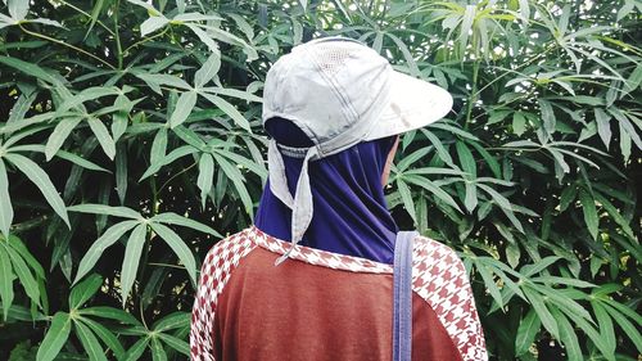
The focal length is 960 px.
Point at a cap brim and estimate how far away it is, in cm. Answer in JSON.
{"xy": [410, 107], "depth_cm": 146.3}
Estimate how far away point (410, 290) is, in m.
1.34
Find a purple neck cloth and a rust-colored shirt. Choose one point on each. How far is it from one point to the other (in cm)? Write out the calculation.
Purple neck cloth: pixel (335, 198), depth: about 136.4 cm
Rust-colored shirt: pixel (326, 303), depth: about 137.5 cm
Difference in the image plane: about 15.1 cm
Depth difference = 137.5 - 136.4 = 1.1 cm
Straight-line distance = sqrt(difference in the image plane^2 + depth difference^2) = sqrt(15.1^2 + 1.1^2) = 15.1 cm
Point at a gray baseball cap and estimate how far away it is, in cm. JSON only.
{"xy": [339, 109], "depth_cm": 135.7}
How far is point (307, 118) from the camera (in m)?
1.36
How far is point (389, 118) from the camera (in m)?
1.42
